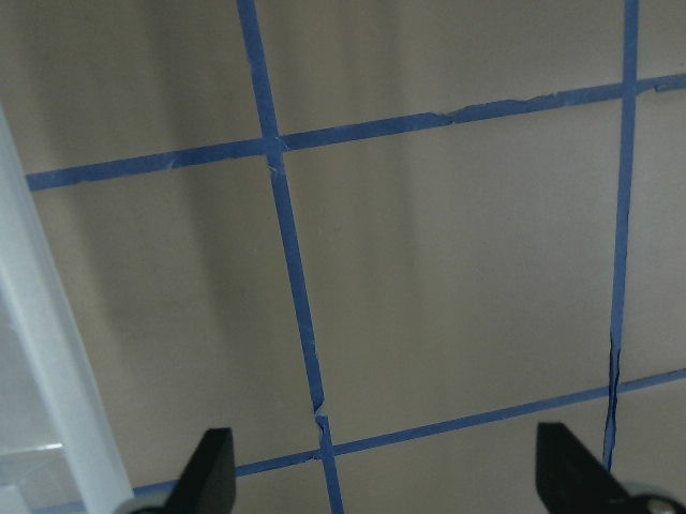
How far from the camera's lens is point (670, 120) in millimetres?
341

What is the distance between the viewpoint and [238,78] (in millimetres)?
293

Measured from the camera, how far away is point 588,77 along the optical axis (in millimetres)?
323

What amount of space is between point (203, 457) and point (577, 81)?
317 millimetres

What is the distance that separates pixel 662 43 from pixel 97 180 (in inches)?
14.53

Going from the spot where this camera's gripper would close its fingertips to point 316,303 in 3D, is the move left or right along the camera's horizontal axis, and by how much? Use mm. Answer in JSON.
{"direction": "left", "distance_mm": 32}

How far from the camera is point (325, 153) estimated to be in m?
0.314

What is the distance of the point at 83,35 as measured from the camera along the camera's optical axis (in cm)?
27.4

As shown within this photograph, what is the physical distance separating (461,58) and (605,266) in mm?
189

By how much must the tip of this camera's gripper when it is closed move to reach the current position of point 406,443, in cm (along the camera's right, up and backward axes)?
(3.8, -9.2, -24.0)

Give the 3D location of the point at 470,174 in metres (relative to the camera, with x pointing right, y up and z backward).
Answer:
(0.083, 0.055, -0.333)

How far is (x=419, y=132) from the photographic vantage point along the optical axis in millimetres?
318

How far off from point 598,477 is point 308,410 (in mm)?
284

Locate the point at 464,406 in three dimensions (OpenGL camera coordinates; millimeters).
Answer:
(95, -119, -396)

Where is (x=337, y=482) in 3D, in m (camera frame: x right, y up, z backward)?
(-0.007, -0.182, -0.403)

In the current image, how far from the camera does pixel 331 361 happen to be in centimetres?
36.5

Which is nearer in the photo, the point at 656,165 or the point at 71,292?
the point at 71,292

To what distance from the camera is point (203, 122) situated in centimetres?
29.8

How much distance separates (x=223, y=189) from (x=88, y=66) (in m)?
0.099

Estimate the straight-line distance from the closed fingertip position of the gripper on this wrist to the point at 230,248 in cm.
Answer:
19.7

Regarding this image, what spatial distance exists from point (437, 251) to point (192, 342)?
18.1 cm

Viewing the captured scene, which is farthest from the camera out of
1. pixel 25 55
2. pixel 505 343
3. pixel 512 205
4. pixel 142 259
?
pixel 505 343

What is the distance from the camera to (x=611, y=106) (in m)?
0.331

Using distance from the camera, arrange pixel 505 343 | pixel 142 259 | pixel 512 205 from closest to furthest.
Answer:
pixel 142 259
pixel 512 205
pixel 505 343

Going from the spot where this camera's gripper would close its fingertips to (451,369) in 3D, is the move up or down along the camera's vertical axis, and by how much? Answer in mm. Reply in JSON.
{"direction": "down", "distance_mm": 29}

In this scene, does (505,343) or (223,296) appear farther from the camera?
(505,343)

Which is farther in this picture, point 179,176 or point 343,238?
point 343,238
